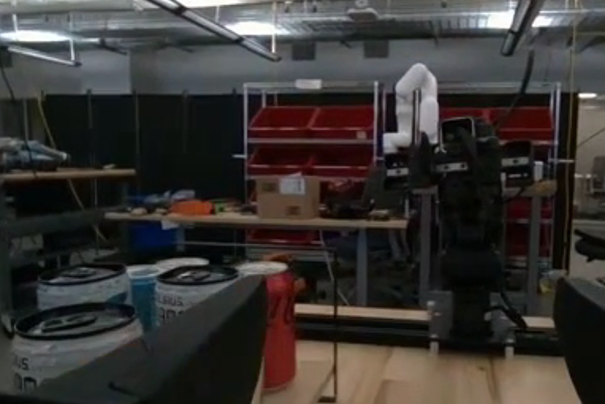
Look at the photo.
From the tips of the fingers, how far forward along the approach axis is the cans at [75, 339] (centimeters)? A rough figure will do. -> 10
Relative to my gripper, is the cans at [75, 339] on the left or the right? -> left
